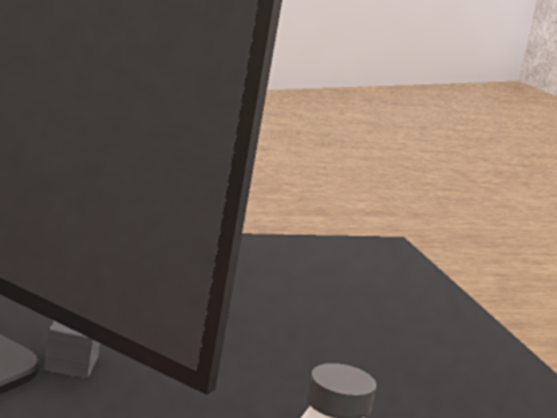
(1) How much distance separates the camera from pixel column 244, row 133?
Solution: Approx. 718 mm.
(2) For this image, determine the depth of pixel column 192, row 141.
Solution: Approx. 738 mm.
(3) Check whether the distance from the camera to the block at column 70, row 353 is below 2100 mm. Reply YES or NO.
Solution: YES.
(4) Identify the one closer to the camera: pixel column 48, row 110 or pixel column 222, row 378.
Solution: Pixel column 48, row 110.
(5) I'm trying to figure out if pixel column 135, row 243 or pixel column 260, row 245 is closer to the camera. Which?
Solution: Pixel column 135, row 243.
